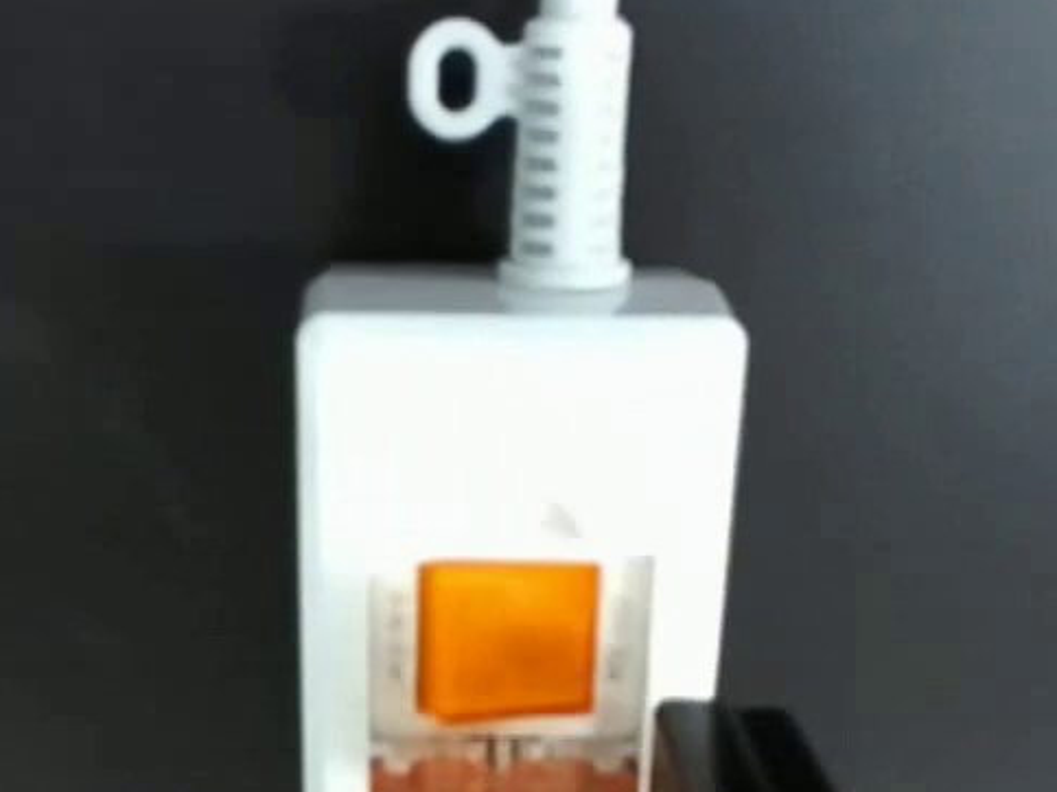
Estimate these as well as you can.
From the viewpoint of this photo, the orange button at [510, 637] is 0.181 m away.
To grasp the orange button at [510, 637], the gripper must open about 0.021 m.
